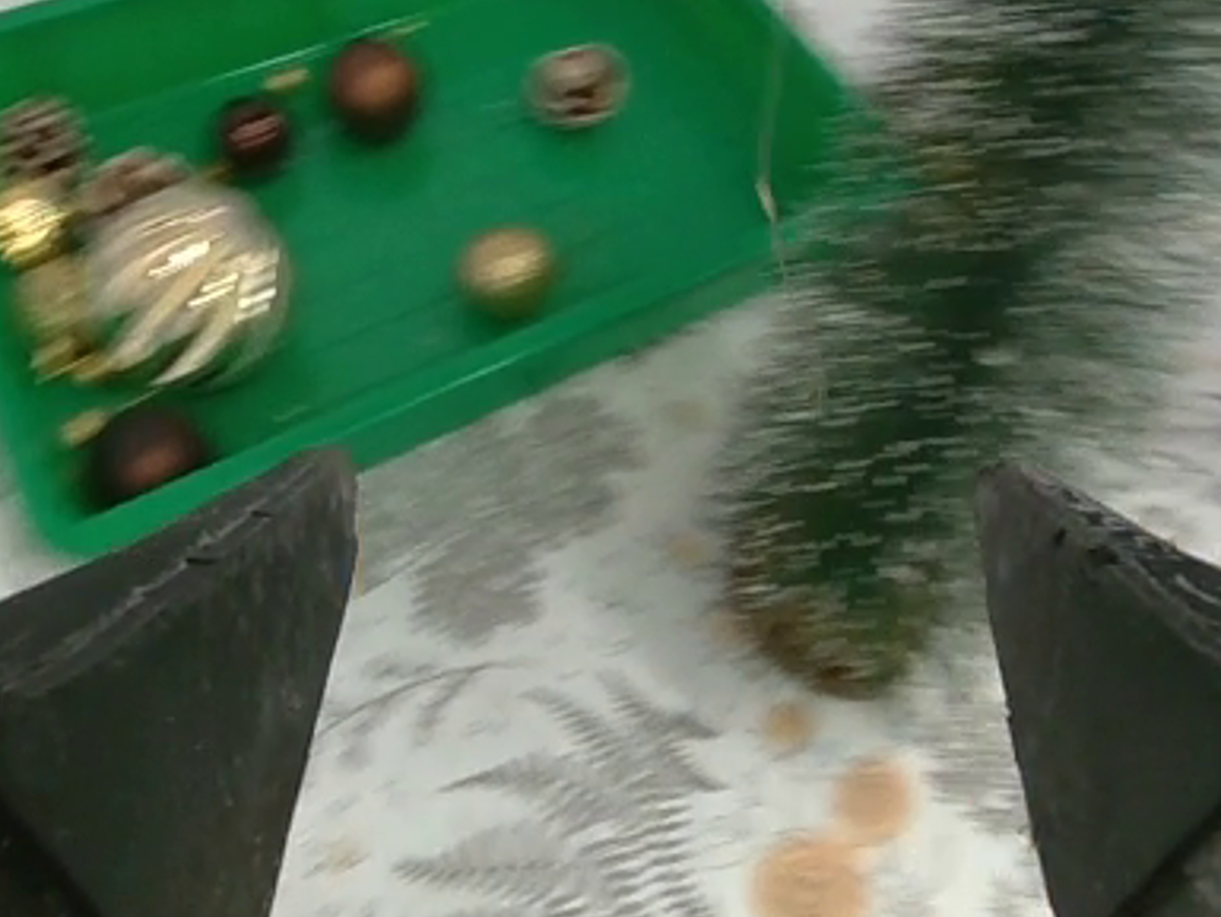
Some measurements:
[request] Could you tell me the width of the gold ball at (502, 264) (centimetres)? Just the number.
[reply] 3.9
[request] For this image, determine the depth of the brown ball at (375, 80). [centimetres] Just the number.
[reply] 54.1
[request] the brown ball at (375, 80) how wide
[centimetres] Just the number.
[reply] 4.0
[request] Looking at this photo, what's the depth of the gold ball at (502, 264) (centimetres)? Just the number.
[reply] 50.5
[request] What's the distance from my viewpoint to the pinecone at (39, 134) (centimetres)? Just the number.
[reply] 50.8
